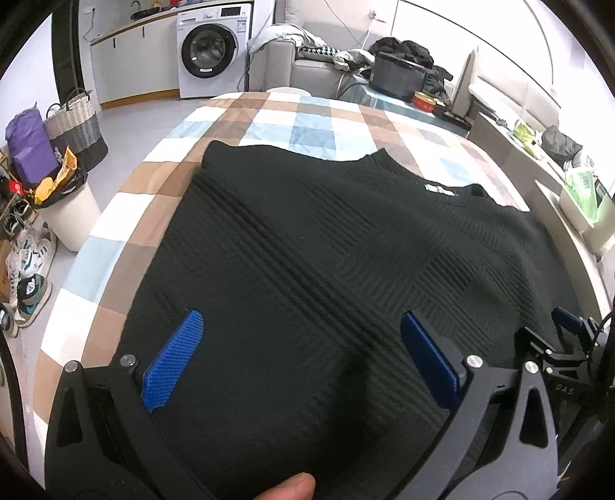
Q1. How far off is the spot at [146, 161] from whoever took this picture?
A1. It's about 29.2 centimetres away.

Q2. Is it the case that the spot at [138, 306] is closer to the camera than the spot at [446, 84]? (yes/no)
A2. yes

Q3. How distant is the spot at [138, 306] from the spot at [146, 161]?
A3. Roughly 25.3 centimetres.

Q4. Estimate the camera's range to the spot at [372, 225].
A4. Roughly 22.3 centimetres.

